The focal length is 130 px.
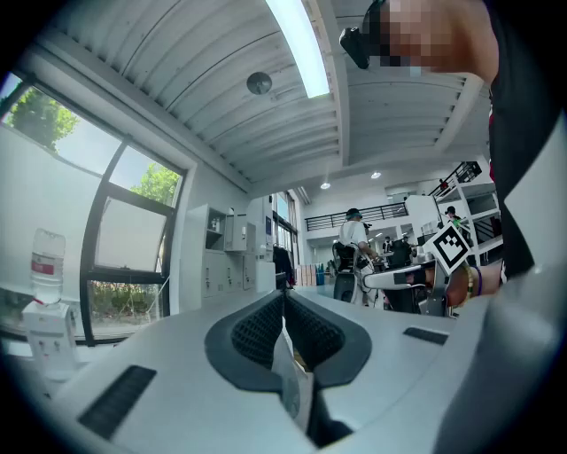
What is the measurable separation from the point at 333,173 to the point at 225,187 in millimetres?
2045

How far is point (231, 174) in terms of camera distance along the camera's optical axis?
2378 millimetres

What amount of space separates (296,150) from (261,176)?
100.2 centimetres

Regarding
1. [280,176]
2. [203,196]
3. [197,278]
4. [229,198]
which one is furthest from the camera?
[280,176]

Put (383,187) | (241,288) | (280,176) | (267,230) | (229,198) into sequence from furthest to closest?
(383,187) → (267,230) → (280,176) → (229,198) → (241,288)

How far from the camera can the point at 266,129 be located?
1693 mm

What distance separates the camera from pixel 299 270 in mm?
6344

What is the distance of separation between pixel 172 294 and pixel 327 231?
5158 mm

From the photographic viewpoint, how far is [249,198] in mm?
3064

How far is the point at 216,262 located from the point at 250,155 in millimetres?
1846

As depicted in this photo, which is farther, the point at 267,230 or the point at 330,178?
the point at 267,230

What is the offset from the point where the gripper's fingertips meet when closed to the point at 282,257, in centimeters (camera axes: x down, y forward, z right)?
(97.8, 402.6, -10.6)

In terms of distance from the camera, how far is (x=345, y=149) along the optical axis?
1856 millimetres

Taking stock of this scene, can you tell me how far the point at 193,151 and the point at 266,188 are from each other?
158.0 cm

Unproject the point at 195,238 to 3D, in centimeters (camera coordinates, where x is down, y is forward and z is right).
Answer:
(14.9, 125.4, -94.9)

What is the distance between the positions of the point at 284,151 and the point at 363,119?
1.358 metres

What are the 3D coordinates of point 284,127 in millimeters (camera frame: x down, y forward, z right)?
(-1406, 1675, -7)

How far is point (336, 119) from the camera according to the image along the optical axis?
60.69 inches

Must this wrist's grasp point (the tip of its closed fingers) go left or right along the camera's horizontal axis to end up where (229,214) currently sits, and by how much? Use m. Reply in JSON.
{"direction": "left", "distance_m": 0.707}

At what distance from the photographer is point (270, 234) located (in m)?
3.915

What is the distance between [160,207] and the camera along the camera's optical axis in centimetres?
140.9

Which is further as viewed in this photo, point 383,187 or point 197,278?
point 383,187

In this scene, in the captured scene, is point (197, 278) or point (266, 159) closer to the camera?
point (197, 278)

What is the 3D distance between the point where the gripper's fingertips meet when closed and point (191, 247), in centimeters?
152.8

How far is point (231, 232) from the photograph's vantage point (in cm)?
151.4

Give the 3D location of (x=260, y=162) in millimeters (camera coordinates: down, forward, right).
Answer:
(-1185, 2388, -481)

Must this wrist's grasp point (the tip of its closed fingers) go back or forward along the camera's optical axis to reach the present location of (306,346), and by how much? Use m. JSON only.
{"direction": "back", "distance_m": 0.039}
